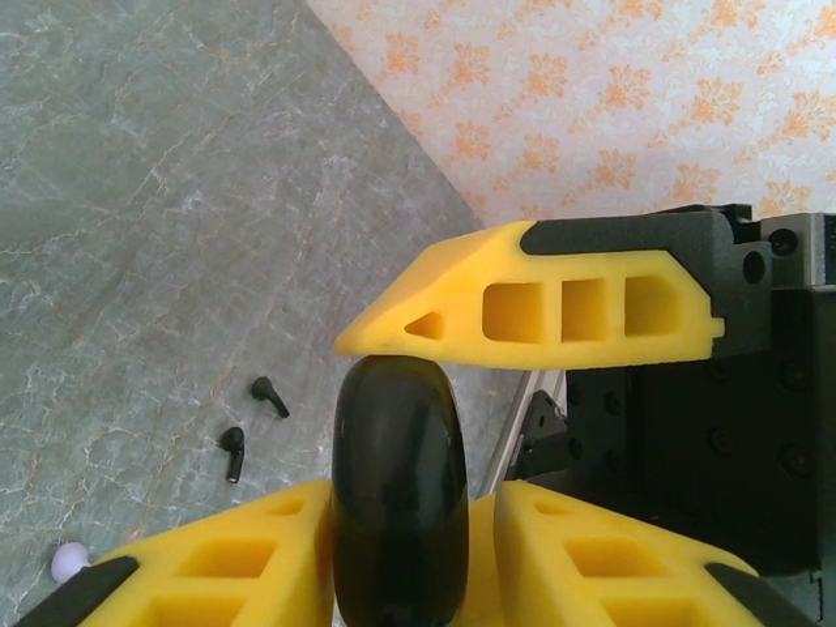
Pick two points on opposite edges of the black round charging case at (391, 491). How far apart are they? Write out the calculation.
Physical size ≈ 2.0 cm
Edge pixels: (333, 491), (466, 491)
Size in the image = 466 − 333 = 133 px
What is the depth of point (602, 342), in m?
0.09
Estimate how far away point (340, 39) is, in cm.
68.1
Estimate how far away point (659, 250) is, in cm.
8.7
